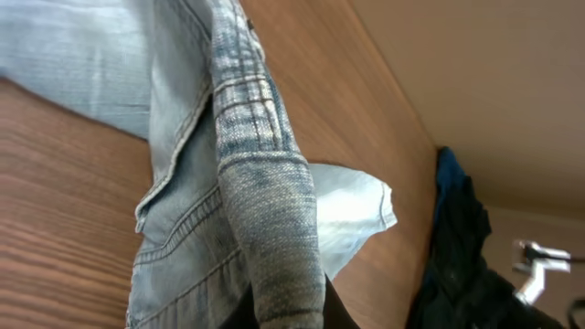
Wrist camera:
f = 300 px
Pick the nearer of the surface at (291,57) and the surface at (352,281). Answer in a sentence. The surface at (291,57) is closer.
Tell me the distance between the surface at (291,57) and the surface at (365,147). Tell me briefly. Approximately 9 inches.
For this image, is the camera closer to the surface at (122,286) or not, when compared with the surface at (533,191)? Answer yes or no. yes
